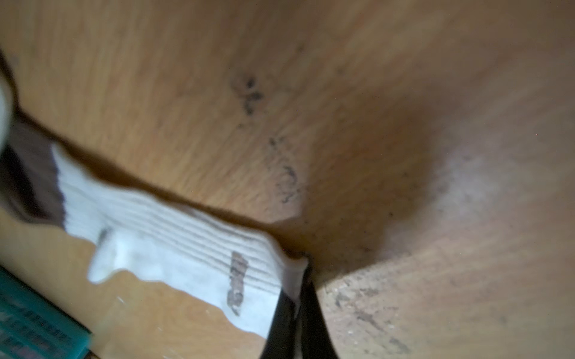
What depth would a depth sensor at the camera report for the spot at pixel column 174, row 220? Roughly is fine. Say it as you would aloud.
Ten centimetres
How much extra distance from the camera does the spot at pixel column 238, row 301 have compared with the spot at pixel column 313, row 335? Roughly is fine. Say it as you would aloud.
Five centimetres
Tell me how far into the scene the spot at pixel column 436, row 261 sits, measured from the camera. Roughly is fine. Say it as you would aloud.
Seven centimetres
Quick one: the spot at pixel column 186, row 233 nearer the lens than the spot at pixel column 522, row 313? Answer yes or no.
No
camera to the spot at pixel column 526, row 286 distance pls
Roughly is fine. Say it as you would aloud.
Six centimetres
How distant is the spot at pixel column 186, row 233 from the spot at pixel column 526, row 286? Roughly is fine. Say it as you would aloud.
Thirteen centimetres
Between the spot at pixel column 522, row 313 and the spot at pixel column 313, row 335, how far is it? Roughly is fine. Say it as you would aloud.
Seven centimetres
